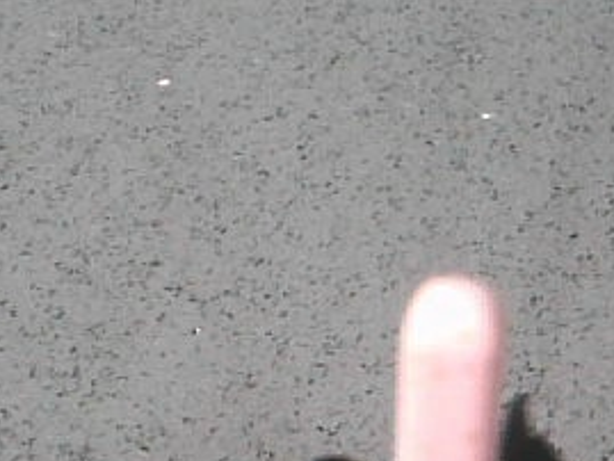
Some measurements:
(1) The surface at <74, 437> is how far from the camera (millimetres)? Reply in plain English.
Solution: From the viewpoint of this photo, the surface at <74, 437> is 334 millimetres away.
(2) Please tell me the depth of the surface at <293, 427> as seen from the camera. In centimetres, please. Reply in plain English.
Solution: The distance from the camera to the surface at <293, 427> is 32.4 centimetres.
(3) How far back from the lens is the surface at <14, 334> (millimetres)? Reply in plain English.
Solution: Relative to the camera, the surface at <14, 334> sits at a depth of 364 millimetres.
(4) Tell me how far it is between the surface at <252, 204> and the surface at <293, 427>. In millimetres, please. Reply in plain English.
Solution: The real-world distance between the surface at <252, 204> and the surface at <293, 427> is approximately 91 millimetres.
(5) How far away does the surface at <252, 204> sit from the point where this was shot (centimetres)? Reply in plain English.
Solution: The z-distance from the camera to the surface at <252, 204> is 38.6 centimetres.
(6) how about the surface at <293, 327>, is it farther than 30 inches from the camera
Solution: No
